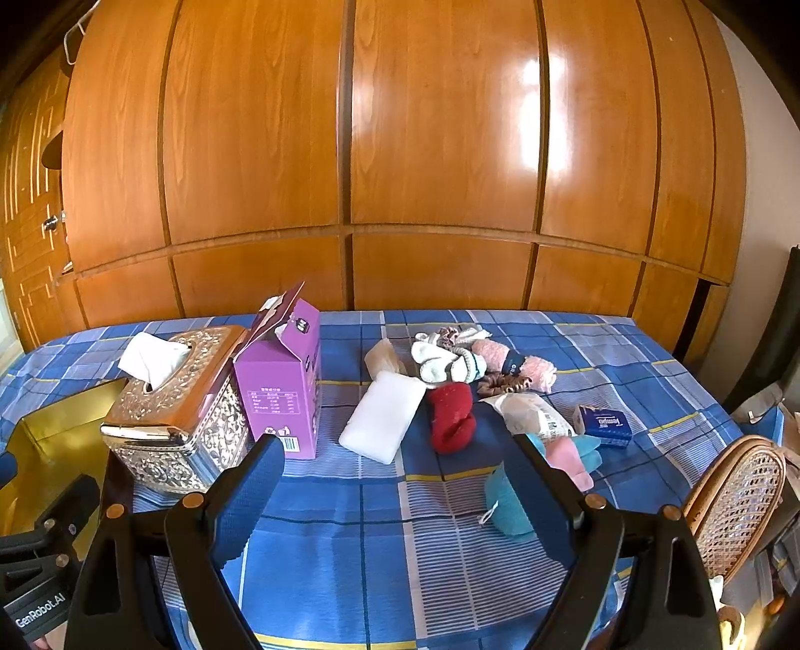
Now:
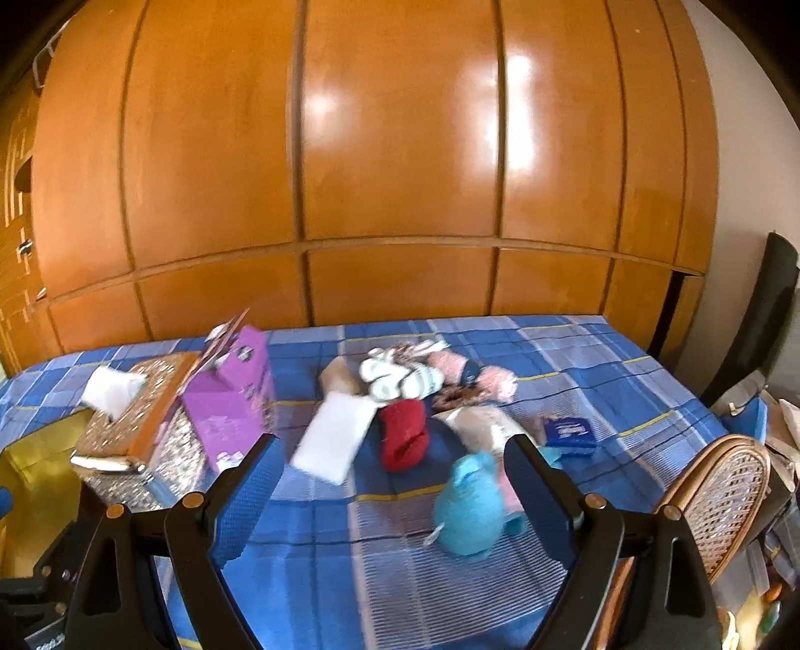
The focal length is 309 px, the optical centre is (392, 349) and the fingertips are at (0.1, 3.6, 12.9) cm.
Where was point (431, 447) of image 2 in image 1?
[478, 430]
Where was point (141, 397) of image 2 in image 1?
[184, 366]
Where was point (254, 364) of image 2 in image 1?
[310, 337]
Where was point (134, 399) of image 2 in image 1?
[176, 368]
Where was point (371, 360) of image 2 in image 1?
[419, 343]
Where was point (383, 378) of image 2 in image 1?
[433, 360]
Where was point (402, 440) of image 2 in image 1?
[451, 422]
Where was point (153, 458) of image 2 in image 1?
[197, 429]
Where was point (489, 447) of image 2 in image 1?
[536, 432]
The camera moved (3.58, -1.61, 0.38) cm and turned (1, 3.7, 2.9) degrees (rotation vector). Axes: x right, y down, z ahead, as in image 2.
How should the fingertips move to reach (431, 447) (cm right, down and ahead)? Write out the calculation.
Match in image 1: (478, 430)
Lens distortion: too large to triangulate
Estimated depth ≈ 33.4 cm
Right of the camera ≈ 4.4 cm
Down from the camera ≈ 11.0 cm
Offset = (right, down, depth) − fingertips = (4.4, 11.0, 33.4) − (0.1, 3.6, 12.9) = (4.3, 7.4, 20.5) cm
Between the fingers? no
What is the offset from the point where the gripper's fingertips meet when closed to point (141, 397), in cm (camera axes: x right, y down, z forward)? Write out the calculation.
Match in image 1: (184, 366)
Lens distortion: too large to triangulate
Estimated depth ≈ 21.8 cm
Right of the camera ≈ -24.0 cm
Down from the camera ≈ 4.6 cm
Offset = (right, down, depth) − fingertips = (-24.0, 4.6, 21.8) − (0.1, 3.6, 12.9) = (-24.1, 1.0, 8.9) cm
Between the fingers? no
